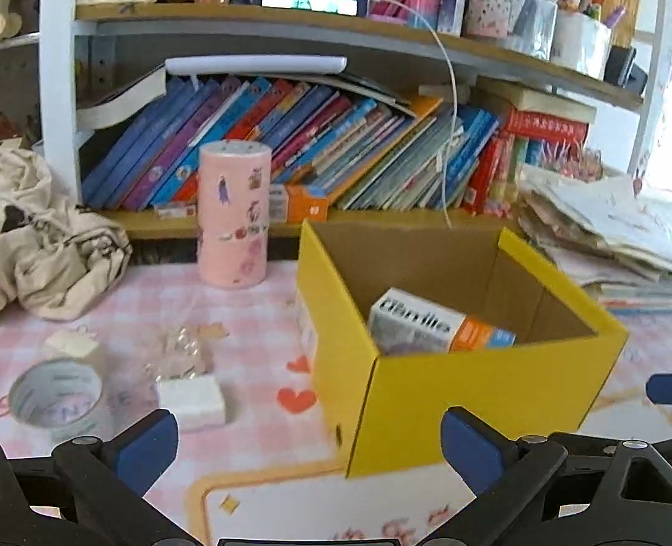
[INFO] the pink checked tablecloth at pixel 248,308 vs the yellow box at pixel 471,388 closest: The yellow box
[INFO] the white block at pixel 191,401 depth from viewpoint: 337 millimeters
[INFO] the bookshelf at pixel 309,149 distance from viewpoint: 654 millimeters
[INFO] farther target (the pink cylinder at pixel 235,215, the tape roll at pixel 59,401): The pink cylinder
[INFO] the surface at 23,204 z distance from camera: 425 millimeters
[INFO] nearest pick (the surface at 187,110, the beige cloth at pixel 18,233): The beige cloth at pixel 18,233
